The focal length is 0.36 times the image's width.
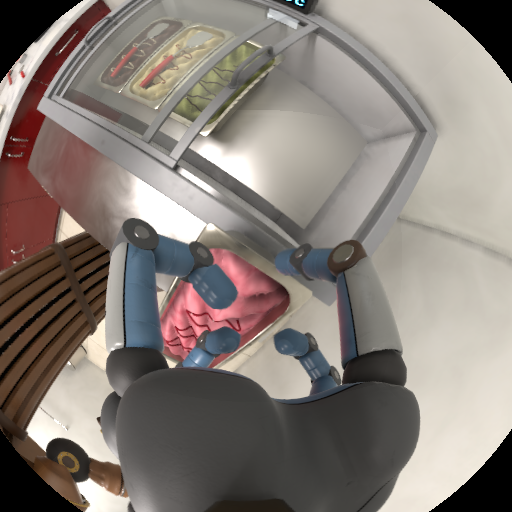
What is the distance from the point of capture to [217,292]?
105 millimetres

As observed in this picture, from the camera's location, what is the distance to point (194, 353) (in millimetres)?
140

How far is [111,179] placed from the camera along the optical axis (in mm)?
302

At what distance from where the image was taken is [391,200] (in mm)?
332

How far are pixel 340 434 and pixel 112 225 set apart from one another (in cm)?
48.1

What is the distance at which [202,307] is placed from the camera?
26.9 centimetres

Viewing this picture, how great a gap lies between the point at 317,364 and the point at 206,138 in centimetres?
57.4

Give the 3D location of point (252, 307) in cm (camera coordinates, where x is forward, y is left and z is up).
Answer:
(25.6, 0.5, -7.3)

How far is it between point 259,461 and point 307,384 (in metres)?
1.190

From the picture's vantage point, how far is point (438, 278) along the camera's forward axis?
57.0cm

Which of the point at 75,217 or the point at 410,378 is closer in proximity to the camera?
the point at 75,217

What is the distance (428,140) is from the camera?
27.9 centimetres

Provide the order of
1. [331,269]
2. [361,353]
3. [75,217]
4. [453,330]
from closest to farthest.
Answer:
[361,353], [331,269], [75,217], [453,330]

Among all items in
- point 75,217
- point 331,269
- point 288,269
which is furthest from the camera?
point 75,217

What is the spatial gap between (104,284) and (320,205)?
2.803 feet

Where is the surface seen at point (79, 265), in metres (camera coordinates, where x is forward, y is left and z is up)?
(0.454, 0.633, -0.034)

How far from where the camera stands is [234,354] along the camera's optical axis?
0.309m

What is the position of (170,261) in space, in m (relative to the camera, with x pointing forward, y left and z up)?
(0.090, 0.045, -0.003)

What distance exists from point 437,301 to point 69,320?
4.711 feet

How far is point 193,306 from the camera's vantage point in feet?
0.850

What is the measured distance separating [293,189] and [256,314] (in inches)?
15.59

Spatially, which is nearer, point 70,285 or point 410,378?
point 70,285

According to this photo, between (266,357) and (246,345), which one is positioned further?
(266,357)
